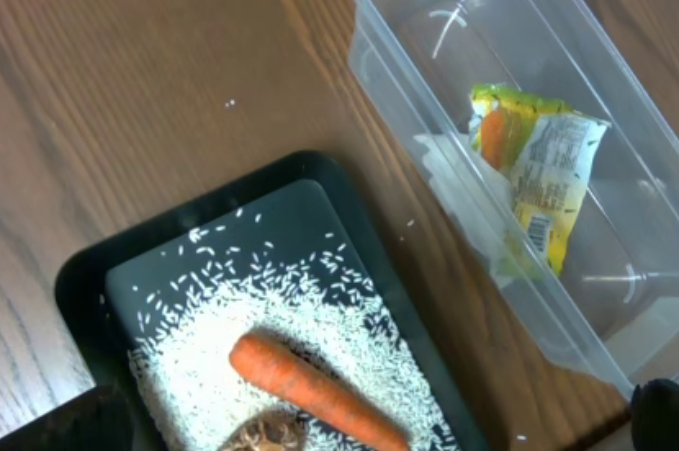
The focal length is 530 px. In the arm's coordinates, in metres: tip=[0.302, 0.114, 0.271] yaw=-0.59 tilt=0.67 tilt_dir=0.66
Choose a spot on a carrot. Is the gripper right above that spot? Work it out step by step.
Carrot: pixel (265, 361)
Going straight down, the gripper lands at: (280, 339)
Offset right in the picture ~ -0.011 m
Offset up in the picture ~ -0.013 m
Picture right, in the arm's axes = (cos(yaw), sin(yaw)) = (cos(-0.59), sin(-0.59)) = (0.831, -0.556)
Picture up, in the arm's axes = (-sin(yaw), cos(yaw)) = (0.556, 0.831)
Move = offset right * picture right + offset up * picture up = -0.011 * (0.831, -0.556) + (-0.013) * (0.556, 0.831) = (-0.016, -0.005) m
Goal = tip + move = (0.302, 0.114) + (-0.016, -0.005) = (0.286, 0.109) m
Distance to move = sqrt((-0.016)**2 + (-0.005)**2) = 0.017 m
Lined up (within 0.02 m)? 0.017 < 0.02, so yes
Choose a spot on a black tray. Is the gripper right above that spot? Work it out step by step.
Black tray: pixel (102, 335)
Going straight down, the gripper lands at: (280, 339)
Offset right in the picture ~ -0.112 m
Offset up in the picture ~ 0.002 m
Picture right, in the arm's axes = (cos(yaw), sin(yaw)) = (cos(-0.59), sin(-0.59)) = (0.831, -0.556)
Picture up, in the arm's axes = (-sin(yaw), cos(yaw)) = (0.556, 0.831)
Move = offset right * picture right + offset up * picture up = -0.112 * (0.831, -0.556) + 0.002 * (0.556, 0.831) = (-0.092, 0.064) m
Goal = tip + move = (0.302, 0.114) + (-0.092, 0.064) = (0.210, 0.178) m
Distance to move = sqrt((-0.092)**2 + 0.064**2) = 0.112 m
Lined up (within 0.02 m)? 0.112 >= 0.02, so no
